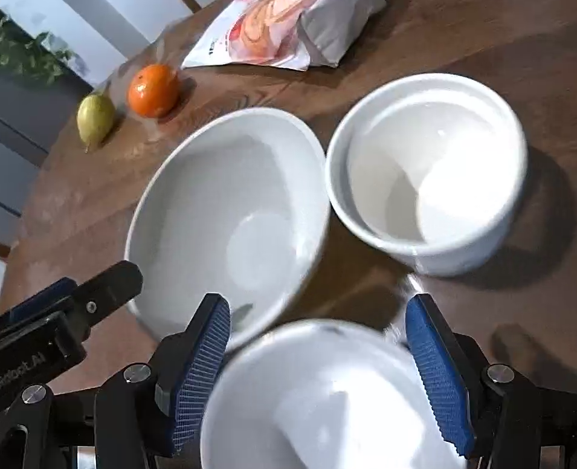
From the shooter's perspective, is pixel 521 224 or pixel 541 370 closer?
pixel 541 370

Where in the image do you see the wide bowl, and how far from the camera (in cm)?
(228, 214), 24.9 cm

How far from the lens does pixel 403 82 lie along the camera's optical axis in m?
0.16

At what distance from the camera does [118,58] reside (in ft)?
4.01

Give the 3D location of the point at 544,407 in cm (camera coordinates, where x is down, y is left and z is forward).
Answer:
(4.2, -5.8, 6.5)

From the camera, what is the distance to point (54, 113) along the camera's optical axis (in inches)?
46.38

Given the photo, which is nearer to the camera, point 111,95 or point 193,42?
point 193,42

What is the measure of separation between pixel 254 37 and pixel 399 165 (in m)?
0.18

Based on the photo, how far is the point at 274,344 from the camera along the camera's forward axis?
15.7cm

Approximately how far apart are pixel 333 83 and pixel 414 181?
128mm

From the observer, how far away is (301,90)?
0.937 feet

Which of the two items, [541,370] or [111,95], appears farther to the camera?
[111,95]

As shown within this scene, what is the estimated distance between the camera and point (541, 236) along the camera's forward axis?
15.6 centimetres

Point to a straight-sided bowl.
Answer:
[426, 177]

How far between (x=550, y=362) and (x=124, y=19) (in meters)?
1.62

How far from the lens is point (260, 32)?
0.27 m

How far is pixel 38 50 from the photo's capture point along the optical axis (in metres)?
1.05

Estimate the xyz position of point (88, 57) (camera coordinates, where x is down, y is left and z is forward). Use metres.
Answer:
(-0.667, 0.798, 1.181)

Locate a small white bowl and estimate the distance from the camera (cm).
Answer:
[331,449], 16.8 cm

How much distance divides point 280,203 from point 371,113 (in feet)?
0.29
